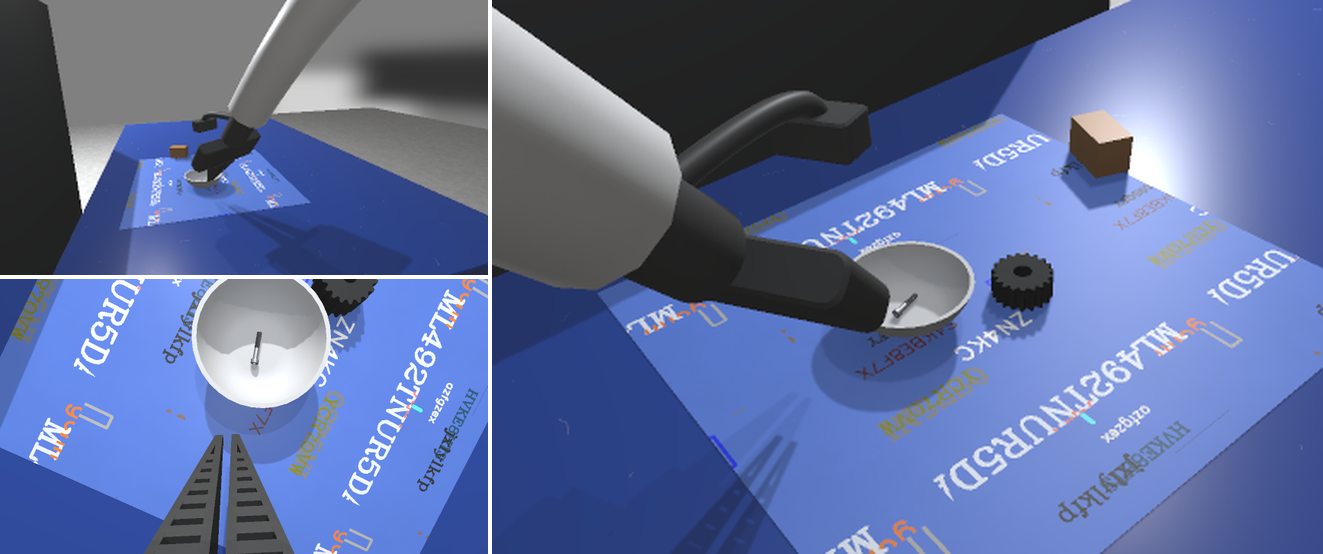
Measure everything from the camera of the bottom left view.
Q1. Must the end effector translate rightward to align with the bowl?
A1. Yes.

Q2. For alignment with the gear, would you move the gripper left or right? Answer in a sentence.
A2. To reach the gear, the hand has to go right.

Q3. What direction, left or right, puts the gripper in line with the bolt? Answer in a sentence.
A3. From the hand's current position, the bolt is to the right.

